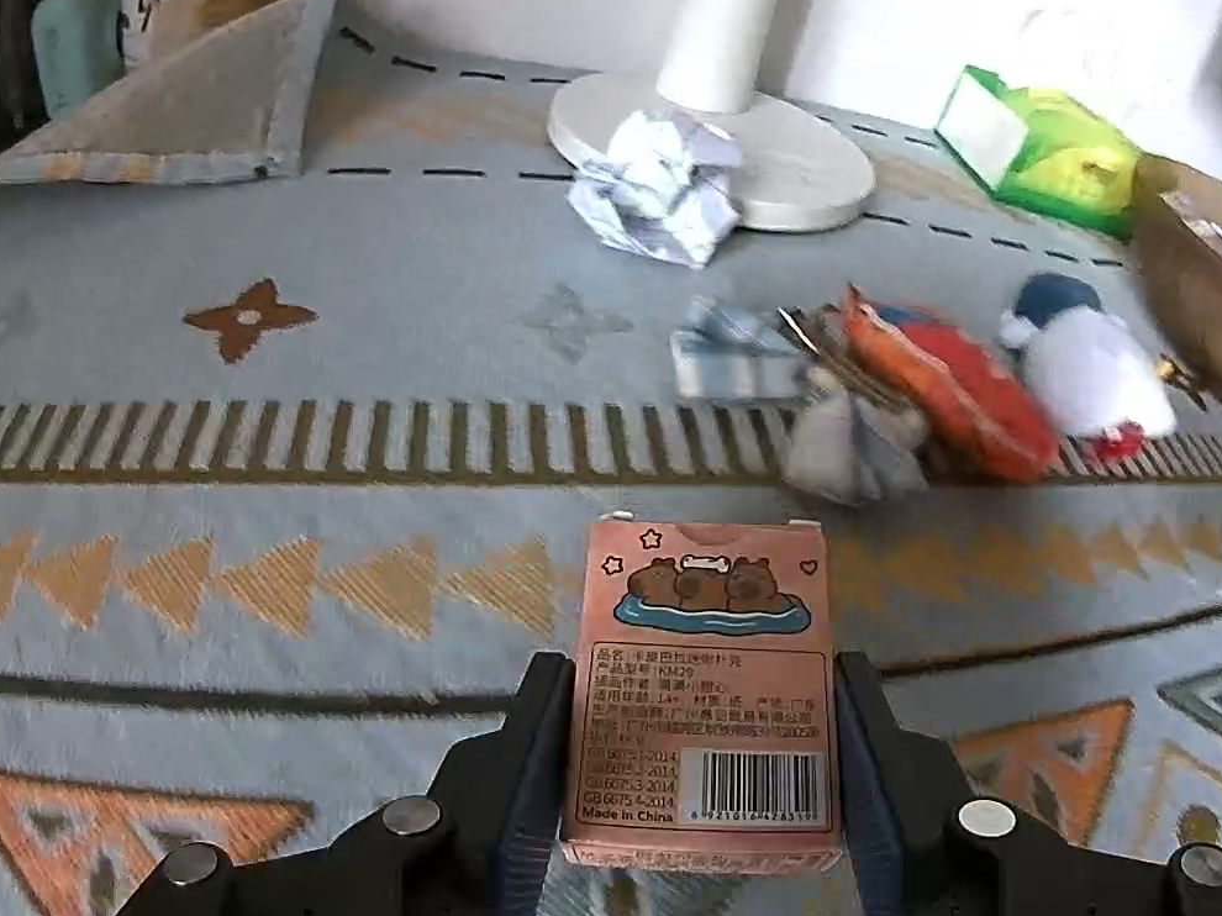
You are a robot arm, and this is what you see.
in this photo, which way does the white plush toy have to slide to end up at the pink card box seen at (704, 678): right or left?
Left.
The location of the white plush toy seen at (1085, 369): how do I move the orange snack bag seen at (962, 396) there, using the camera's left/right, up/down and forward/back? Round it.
Right: 6 cm, up: 1 cm and forward: 2 cm.
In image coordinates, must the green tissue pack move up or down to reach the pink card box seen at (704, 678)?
Down.
